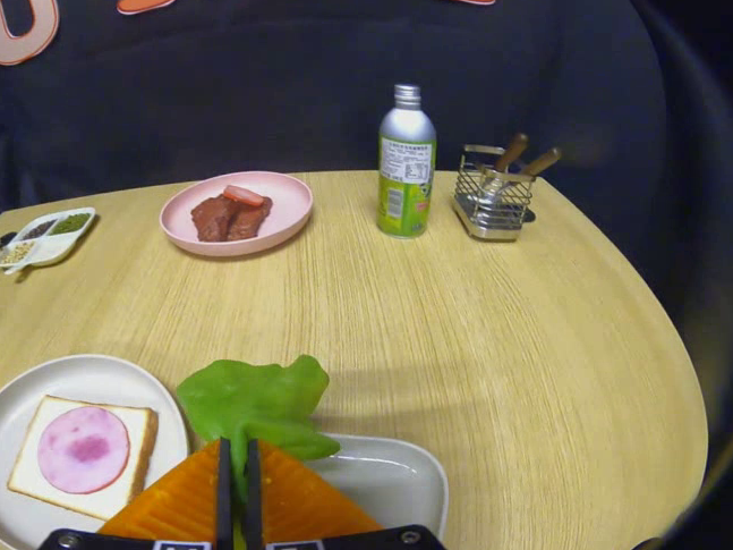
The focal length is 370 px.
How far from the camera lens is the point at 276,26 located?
0.496 m

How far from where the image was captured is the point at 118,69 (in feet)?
1.668

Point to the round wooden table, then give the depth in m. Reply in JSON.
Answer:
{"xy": [469, 346], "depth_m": 0.323}

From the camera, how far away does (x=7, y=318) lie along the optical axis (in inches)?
11.68

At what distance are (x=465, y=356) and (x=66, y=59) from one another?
0.919 meters

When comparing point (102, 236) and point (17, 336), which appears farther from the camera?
point (102, 236)

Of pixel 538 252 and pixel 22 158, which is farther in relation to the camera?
pixel 22 158

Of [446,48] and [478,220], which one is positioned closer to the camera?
[478,220]

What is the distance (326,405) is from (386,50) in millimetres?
625

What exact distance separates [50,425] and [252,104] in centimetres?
64.9

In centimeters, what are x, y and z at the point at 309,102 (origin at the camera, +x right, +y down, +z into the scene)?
(-7.7, -35.4, 60.1)

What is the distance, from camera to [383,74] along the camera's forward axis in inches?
22.48

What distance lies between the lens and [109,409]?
0.202 m

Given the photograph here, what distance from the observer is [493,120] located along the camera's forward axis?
2.069ft

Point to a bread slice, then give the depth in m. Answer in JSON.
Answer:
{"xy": [141, 441], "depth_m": 0.189}

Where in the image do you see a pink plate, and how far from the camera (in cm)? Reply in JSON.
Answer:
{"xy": [288, 210], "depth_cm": 49.4}

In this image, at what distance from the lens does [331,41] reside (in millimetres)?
524

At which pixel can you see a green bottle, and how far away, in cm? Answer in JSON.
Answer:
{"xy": [406, 165], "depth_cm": 38.4}

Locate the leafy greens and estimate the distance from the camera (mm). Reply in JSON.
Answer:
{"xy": [256, 403], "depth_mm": 149}

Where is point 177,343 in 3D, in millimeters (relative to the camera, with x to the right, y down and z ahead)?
(-169, 72, 302)

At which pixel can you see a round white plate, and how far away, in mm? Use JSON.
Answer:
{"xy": [5, 441], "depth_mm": 161}

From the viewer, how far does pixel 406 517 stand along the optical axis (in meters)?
0.186

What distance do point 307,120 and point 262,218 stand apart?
288 mm
